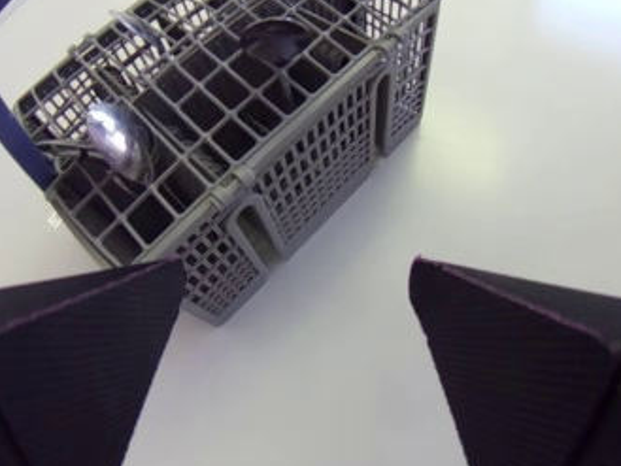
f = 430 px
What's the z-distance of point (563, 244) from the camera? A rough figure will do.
10 inches
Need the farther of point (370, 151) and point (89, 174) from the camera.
Point (370, 151)
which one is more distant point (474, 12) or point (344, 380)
Point (474, 12)
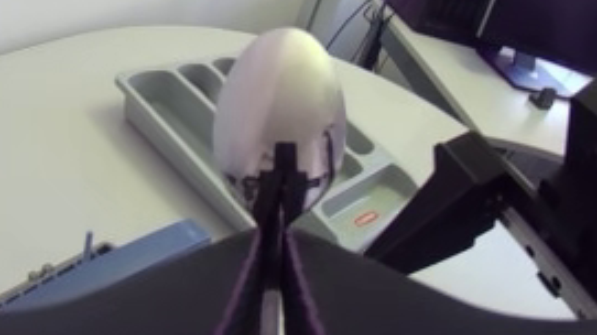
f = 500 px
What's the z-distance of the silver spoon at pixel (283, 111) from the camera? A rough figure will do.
4 inches
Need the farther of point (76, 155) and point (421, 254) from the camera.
Point (76, 155)
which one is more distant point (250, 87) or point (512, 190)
Point (512, 190)
